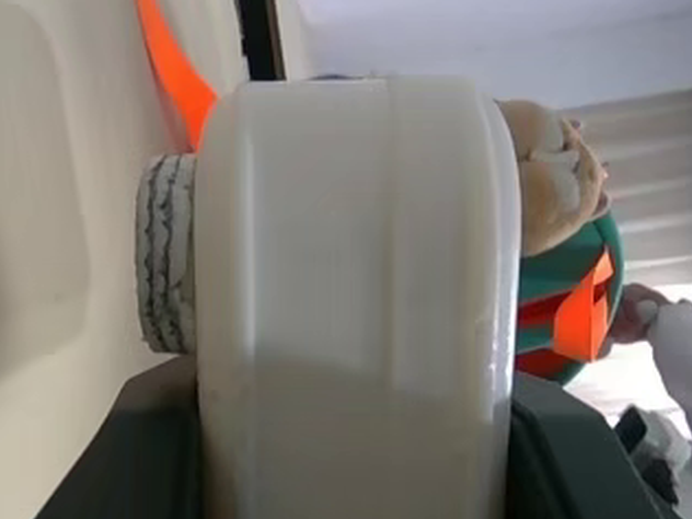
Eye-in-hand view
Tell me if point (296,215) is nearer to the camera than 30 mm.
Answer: No
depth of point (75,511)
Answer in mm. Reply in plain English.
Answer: Looks like 61 mm.
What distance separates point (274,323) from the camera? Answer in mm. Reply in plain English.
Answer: I'd estimate 69 mm.
